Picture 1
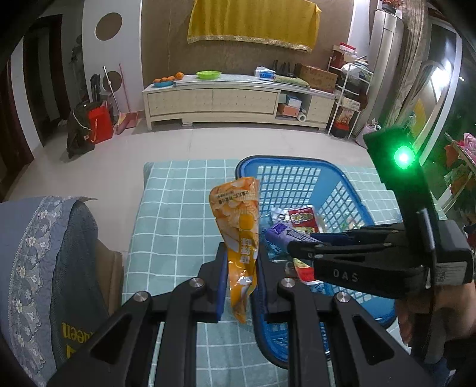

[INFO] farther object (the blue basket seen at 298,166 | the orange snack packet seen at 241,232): the blue basket
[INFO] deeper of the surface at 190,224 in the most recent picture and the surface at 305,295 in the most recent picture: the surface at 190,224 in the most recent picture
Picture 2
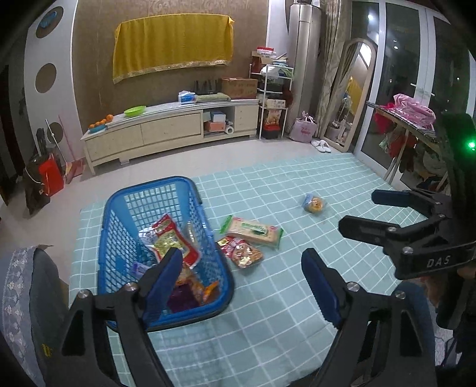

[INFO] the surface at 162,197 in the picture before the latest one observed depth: 35 centimetres
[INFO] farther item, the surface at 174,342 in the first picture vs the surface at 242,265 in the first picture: the surface at 242,265 in the first picture
